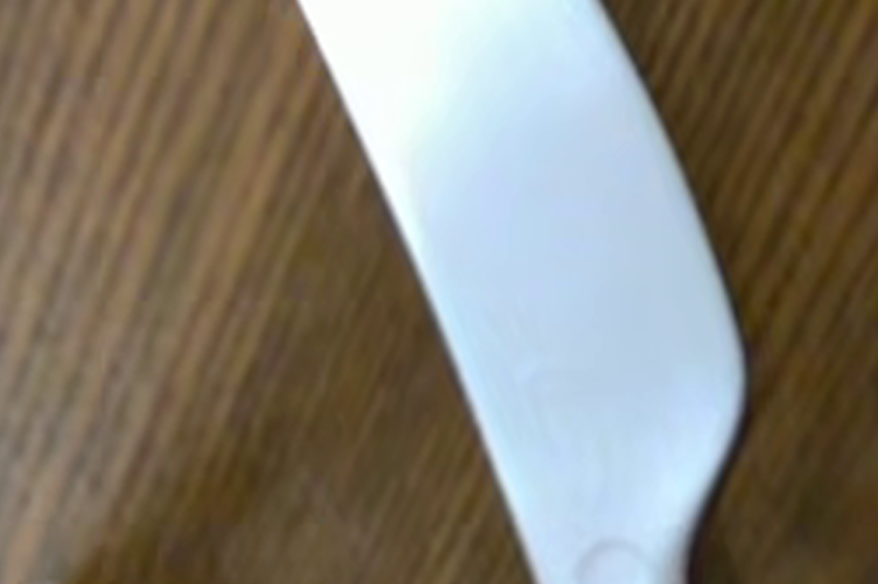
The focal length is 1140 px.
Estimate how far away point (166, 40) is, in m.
0.084
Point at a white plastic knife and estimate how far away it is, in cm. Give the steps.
Position in the image: (473, 54)
Endpoints: (420, 275), (676, 172)
Apparent size = √((676 - 420)² + (275 - 172)²) = 276 px
Actual size ≈ 2.2 cm
Depth = focal length · actual size / apparent size = 1140 · 2.2 / 276 = 9.1 cm
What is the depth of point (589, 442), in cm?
9.7
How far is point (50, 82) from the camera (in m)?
0.084
